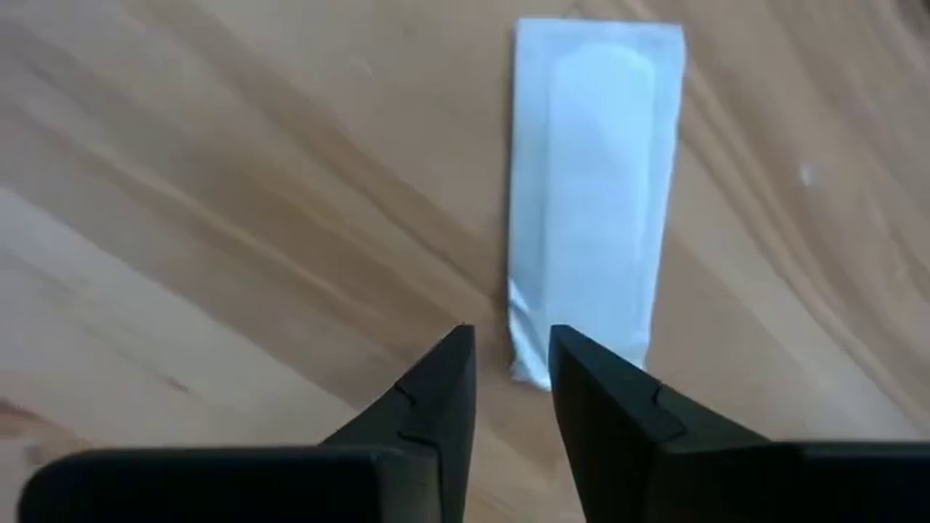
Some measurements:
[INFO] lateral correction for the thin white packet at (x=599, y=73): right
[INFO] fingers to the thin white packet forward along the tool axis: 0.7 inches
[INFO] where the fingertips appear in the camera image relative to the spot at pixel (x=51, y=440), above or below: above
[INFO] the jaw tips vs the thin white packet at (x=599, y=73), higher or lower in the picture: lower
